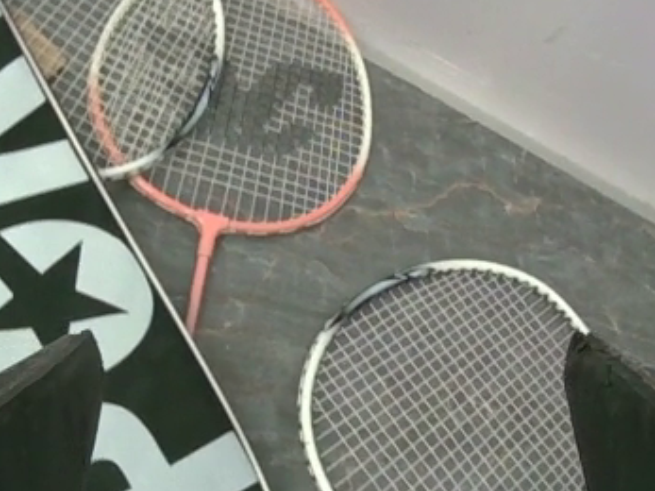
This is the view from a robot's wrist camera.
Let me know the depth of pixel column 559, row 329. (in cm) Answer in a sentence. Relative to the camera, pixel column 559, row 329 sits at a depth of 57.5cm.
Depth to pixel column 184, row 354, please. (in cm) Answer in a sentence. From where the picture was taken, pixel column 184, row 354 is about 42.9cm away.
For this image, determine the depth of pixel column 278, row 42. (in cm) Tell me briefly. Measured from the camera, pixel column 278, row 42 is 60.5cm away.
Looking at this photo, is pixel column 518, row 114 or pixel column 484, row 389 farther from where the picture was taken? Answer in a sentence. Between pixel column 518, row 114 and pixel column 484, row 389, the object deeper in the scene is pixel column 518, row 114.
